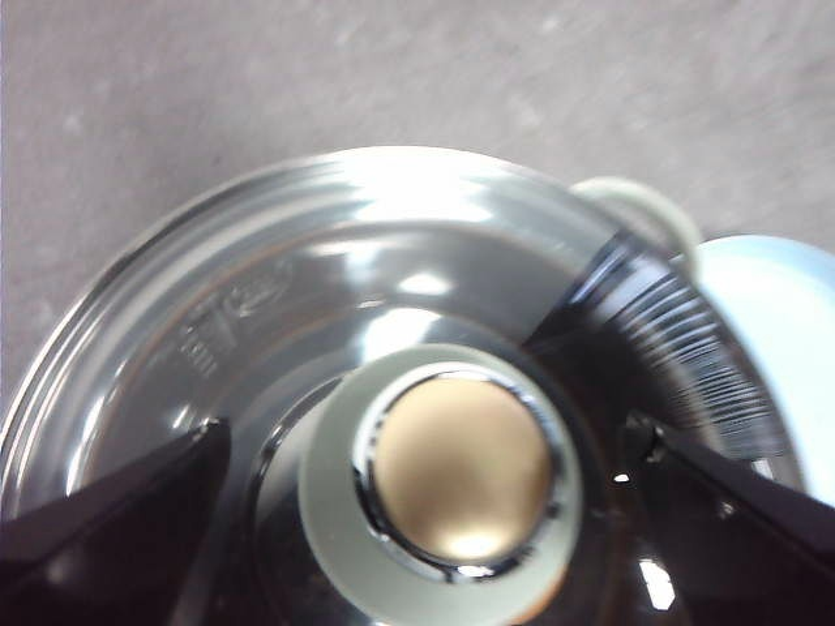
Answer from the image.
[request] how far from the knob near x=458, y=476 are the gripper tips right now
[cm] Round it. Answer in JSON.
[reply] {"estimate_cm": 1}
